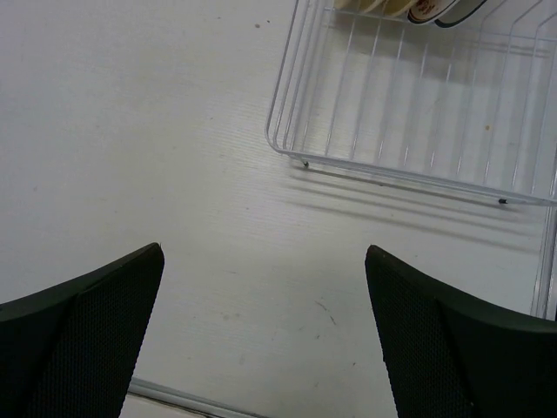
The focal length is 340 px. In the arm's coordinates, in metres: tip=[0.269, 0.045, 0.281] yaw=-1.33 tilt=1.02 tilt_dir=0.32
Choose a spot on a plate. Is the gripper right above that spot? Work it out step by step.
Plate: at (457, 17)
Spot straight below the gripper: (300, 256)
Gap right in the image ≈ 0.169 m
Gap up in the image ≈ 0.247 m
Image right, in the arm's axes = (cos(yaw), sin(yaw)) = (cos(-1.33), sin(-1.33)) = (0.238, -0.971)
Image up, in the arm's axes = (-sin(yaw), cos(yaw)) = (0.971, 0.238)
Move = gap right * image right + gap up * image up = 0.169 * (0.238, -0.971) + 0.247 * (0.971, 0.238) = (0.280, -0.105) m
Goal = tip + move = (0.269, 0.045) + (0.280, -0.105) = (0.549, -0.060) m
Distance to move = sqrt(0.280^2 + (-0.105)^2) = 0.299 m
Lined up (within 0.02 m)? 0.299 >= 0.02, so no
